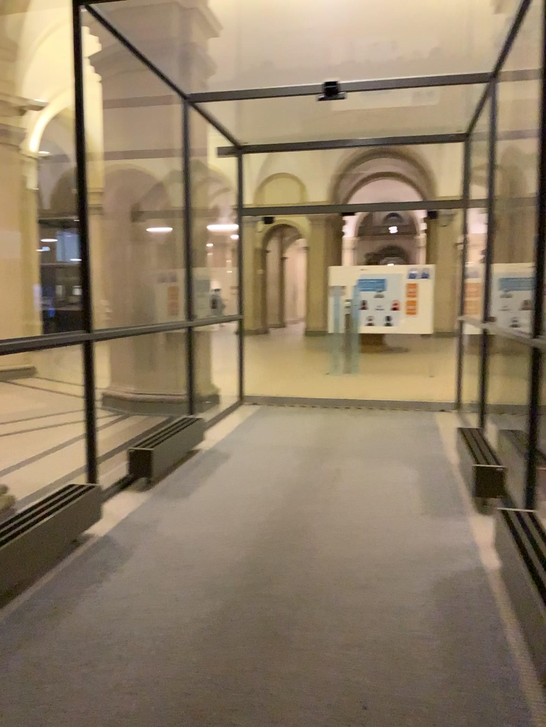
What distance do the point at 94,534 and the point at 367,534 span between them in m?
1.57

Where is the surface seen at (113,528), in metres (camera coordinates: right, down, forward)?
(-0.93, 1.02, 3.58)

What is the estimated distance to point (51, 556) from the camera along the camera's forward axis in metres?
3.05

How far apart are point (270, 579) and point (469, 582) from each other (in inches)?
37.5

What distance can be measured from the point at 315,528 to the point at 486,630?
50.0 inches

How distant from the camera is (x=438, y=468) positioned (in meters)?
4.68

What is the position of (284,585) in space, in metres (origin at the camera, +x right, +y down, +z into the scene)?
(0.06, 1.09, 2.88)

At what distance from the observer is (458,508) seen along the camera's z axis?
385 centimetres

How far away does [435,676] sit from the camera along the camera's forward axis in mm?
2205

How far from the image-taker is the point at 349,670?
7.33ft

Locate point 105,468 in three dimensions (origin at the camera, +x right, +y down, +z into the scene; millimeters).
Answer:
(-1274, 866, 4637)

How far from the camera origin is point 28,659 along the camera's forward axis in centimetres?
230

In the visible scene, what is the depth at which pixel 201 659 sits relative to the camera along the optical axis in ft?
7.56

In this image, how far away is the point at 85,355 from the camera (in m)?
3.82

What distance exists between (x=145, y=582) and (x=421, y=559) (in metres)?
1.41

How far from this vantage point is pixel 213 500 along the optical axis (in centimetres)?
411
